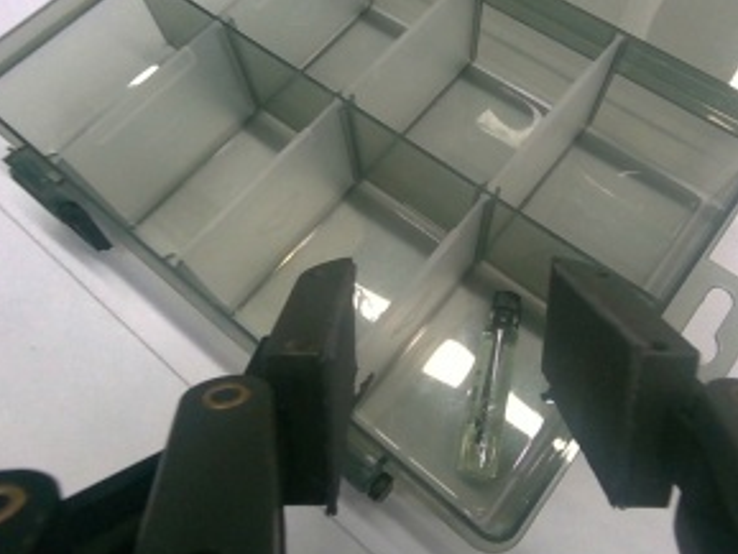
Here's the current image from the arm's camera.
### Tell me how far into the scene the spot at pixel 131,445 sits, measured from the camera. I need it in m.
0.16 m

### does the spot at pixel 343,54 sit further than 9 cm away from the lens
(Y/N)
Y

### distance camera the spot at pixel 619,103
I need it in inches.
7 in

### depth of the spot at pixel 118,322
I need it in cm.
18 cm

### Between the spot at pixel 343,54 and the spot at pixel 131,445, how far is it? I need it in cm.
15 cm

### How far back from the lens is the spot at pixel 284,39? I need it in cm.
19 cm

